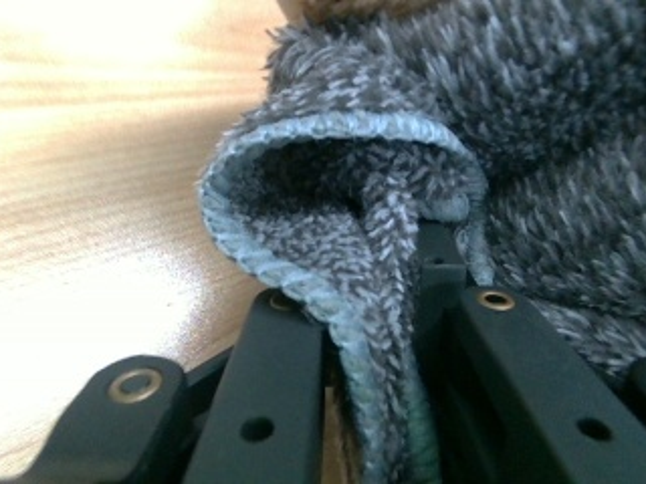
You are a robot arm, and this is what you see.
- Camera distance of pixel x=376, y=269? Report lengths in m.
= 0.08
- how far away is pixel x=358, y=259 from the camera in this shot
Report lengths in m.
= 0.08
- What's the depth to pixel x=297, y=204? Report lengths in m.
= 0.09
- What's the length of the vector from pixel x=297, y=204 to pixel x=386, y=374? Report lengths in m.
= 0.04
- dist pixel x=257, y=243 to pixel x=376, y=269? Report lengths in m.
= 0.02
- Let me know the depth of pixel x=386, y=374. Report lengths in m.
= 0.08
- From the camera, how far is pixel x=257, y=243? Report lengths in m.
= 0.09
